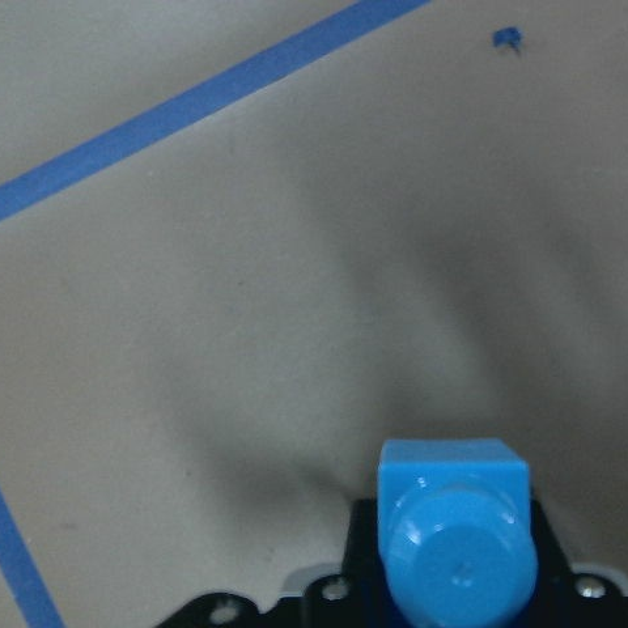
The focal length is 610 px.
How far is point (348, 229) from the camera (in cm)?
17.6
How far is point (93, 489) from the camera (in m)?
0.17
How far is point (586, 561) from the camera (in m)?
0.17
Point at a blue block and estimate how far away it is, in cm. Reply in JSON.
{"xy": [453, 497], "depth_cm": 12.2}
